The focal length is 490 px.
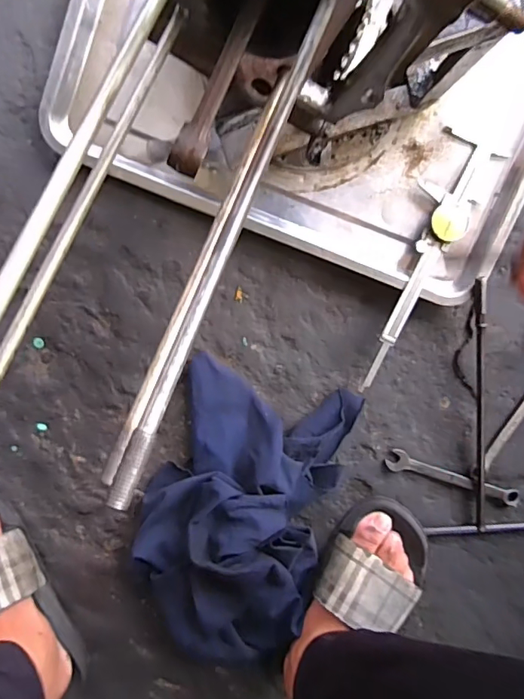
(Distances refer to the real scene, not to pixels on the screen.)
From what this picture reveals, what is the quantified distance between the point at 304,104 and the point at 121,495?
19.4 centimetres

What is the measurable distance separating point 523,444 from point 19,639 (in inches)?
23.35

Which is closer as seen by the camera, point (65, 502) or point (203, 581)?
point (203, 581)

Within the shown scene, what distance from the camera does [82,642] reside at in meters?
0.590

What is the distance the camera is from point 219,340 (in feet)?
1.817

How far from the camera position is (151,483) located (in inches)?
22.63

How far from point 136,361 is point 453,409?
1.204 ft

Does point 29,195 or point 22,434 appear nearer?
point 29,195

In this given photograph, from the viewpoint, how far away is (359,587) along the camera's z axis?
534mm

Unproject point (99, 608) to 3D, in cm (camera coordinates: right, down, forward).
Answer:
(-20.1, 32.0, 59.9)

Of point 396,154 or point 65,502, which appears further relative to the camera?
point 65,502

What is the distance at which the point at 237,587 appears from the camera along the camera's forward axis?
1.728ft

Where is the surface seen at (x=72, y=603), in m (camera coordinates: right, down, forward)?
(-0.234, 0.313, 0.596)

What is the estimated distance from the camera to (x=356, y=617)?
526 mm

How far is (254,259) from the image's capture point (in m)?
0.534

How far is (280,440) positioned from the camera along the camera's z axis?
540 mm

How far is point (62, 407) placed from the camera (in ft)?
1.869

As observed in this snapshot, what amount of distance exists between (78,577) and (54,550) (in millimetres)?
45

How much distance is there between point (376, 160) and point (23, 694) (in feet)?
2.133

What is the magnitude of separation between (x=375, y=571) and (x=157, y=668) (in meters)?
0.309

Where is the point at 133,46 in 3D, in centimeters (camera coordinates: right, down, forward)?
(-3.8, -9.1, 14.2)
